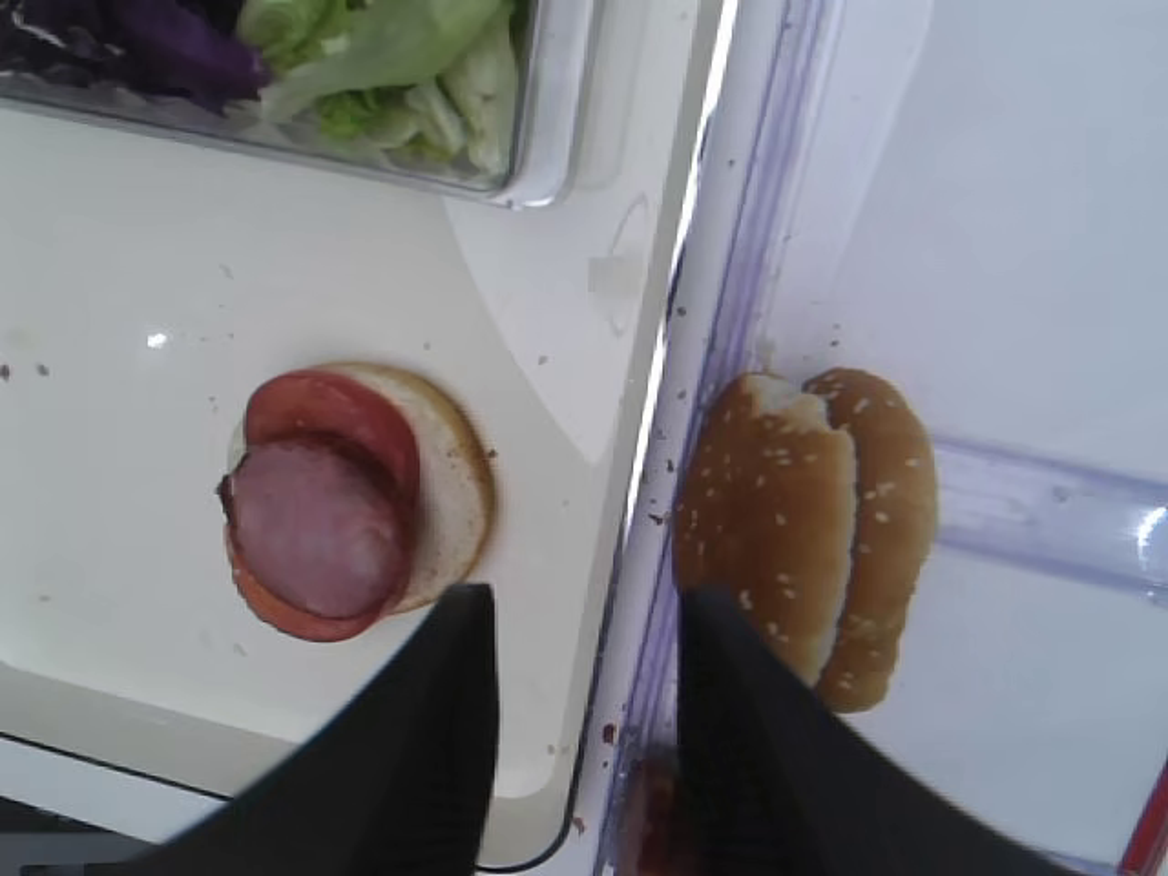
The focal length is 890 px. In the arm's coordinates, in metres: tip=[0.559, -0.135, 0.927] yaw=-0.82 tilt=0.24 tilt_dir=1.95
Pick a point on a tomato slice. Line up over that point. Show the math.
Tomato slice: at (298, 402)
Spot straight below the gripper: (701, 349)
Offset right in the picture ≈ -0.118 m
Offset up in the picture ≈ -0.016 m
Picture right, in the arm's axes = (cos(yaw), sin(yaw)) = (cos(-0.82), sin(-0.82)) = (0.682, -0.731)
Picture up, in the arm's axes = (-sin(yaw), cos(yaw)) = (0.731, 0.682)
Move = offset right × picture right + offset up × picture up = -0.118 × (0.682, -0.731) + (-0.016) × (0.731, 0.682) = (-0.092, 0.075) m
Goal = tip + move = (0.559, -0.135) + (-0.092, 0.075) = (0.467, -0.060) m
Distance to move = √((-0.092)² + 0.075²) = 0.119 m
Lined up to begin with (within 0.02 m)? 0.119 ≥ 0.02, so no
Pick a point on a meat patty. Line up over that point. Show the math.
Meat patty: at (318, 521)
Spot straight below the gripper: (701, 349)
Offset right in the picture ≈ -0.108 m
Offset up in the picture ≈ -0.050 m
Picture right, in the arm's axes = (cos(yaw), sin(yaw)) = (cos(-0.82), sin(-0.82)) = (0.682, -0.731)
Picture up, in the arm's axes = (-sin(yaw), cos(yaw)) = (0.731, 0.682)
Move = offset right × picture right + offset up × picture up = -0.108 × (0.682, -0.731) + (-0.050) × (0.731, 0.682) = (-0.110, 0.045) m
Goal = tip + move = (0.559, -0.135) + (-0.110, 0.045) = (0.449, -0.090) m
Distance to move = √((-0.110)² + 0.045²) = 0.119 m
Lined up to begin with (within 0.02 m)? 0.119 ≥ 0.02, so no
